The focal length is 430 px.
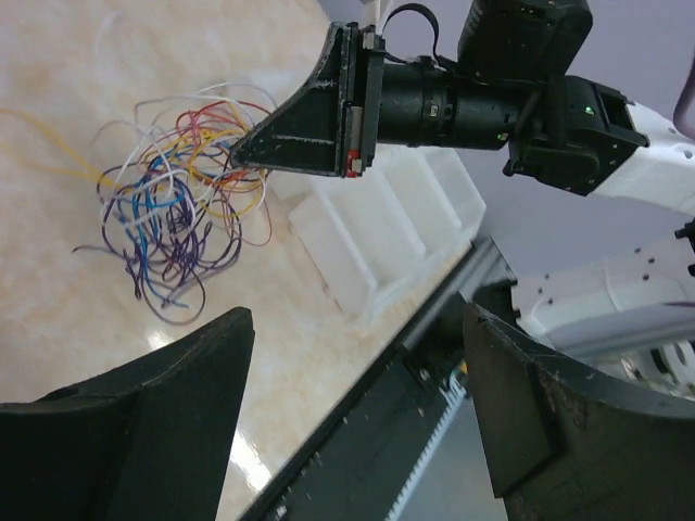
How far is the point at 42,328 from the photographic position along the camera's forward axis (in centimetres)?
33.8

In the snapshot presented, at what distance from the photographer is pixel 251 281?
0.480 meters

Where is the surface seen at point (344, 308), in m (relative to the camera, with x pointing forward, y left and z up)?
(0.545, 0.011, -0.061)

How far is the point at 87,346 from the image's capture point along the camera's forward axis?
1.160 feet

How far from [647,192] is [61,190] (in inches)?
19.75

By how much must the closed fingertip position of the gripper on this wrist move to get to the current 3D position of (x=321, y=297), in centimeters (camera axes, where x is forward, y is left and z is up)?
(38.8, 4.0, -2.7)

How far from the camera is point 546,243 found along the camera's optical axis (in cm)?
82.7

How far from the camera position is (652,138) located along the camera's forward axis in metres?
0.304

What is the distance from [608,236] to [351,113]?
666mm

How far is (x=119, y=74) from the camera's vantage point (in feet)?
1.518

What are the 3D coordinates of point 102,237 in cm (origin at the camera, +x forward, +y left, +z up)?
(39.2, 23.3, 2.2)

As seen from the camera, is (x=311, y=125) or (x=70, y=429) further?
(x=311, y=125)

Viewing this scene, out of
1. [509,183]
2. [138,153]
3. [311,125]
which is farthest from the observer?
[509,183]

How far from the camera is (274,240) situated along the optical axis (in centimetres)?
52.0

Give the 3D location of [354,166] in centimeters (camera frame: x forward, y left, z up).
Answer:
(29.6, -0.1, 6.6)

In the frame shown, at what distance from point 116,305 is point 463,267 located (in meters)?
0.583

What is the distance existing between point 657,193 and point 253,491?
0.438m

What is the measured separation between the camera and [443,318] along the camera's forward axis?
676 mm

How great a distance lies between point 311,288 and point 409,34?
0.544 meters

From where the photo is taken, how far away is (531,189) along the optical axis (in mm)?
796

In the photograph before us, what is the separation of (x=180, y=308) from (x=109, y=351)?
7.4 centimetres

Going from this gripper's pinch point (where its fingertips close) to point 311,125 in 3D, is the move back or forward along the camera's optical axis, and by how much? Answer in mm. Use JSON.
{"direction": "forward", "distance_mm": 141}

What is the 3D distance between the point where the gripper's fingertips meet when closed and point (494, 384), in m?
0.054

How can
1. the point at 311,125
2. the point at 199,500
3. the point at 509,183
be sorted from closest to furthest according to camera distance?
the point at 199,500, the point at 311,125, the point at 509,183

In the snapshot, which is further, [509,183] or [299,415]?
[509,183]

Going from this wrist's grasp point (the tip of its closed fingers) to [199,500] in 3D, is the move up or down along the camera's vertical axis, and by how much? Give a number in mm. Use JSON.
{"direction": "down", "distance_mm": 38}

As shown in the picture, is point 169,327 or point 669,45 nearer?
point 169,327
